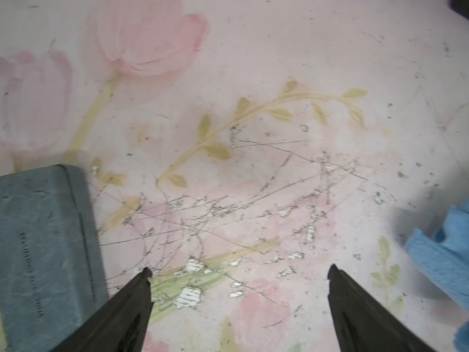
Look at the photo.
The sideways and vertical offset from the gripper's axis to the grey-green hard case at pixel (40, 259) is 163 mm to the left and 43 mm down.
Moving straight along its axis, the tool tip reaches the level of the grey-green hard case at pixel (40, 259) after 50 mm.
